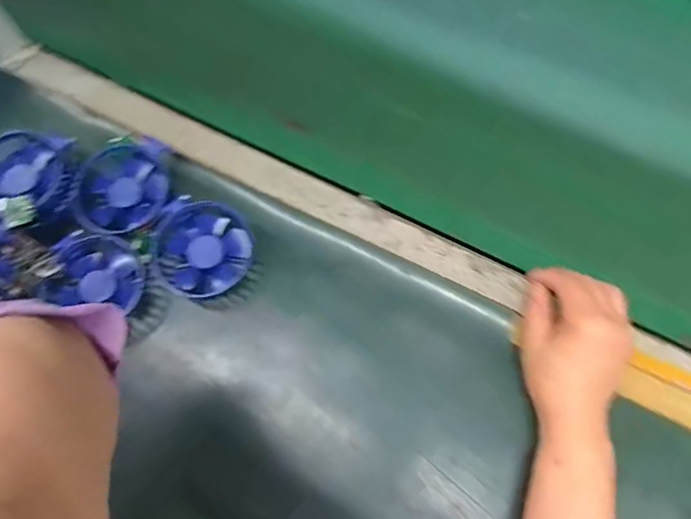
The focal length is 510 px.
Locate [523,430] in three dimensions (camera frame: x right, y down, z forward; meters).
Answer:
(0.144, 0.139, 0.414)

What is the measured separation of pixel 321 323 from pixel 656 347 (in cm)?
29.2

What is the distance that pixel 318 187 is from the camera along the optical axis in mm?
510

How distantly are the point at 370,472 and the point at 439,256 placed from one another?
0.650ft

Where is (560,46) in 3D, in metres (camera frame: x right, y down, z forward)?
(0.252, -0.249, 0.598)

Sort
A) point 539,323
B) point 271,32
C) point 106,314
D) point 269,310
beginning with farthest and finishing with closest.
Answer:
1. point 271,32
2. point 269,310
3. point 539,323
4. point 106,314

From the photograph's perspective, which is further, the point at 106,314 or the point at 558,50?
the point at 558,50

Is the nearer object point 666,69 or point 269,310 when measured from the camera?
point 269,310

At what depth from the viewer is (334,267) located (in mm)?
477

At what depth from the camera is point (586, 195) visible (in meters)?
0.661

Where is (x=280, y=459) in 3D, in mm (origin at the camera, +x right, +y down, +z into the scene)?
(-54, 165, 422)

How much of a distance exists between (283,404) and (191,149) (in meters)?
0.304

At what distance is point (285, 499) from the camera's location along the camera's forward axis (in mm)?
416

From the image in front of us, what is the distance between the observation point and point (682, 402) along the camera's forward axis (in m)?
0.416

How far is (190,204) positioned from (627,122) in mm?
523

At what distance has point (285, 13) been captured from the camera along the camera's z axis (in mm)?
1256

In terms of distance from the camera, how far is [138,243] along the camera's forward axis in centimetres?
49.1

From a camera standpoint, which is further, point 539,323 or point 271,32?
point 271,32

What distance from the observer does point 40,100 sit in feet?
1.931

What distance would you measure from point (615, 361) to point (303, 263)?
10.61 inches

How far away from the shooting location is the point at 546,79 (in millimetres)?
608

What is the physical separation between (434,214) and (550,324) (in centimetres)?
28.3

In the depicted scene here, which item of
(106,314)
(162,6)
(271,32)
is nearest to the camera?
(106,314)
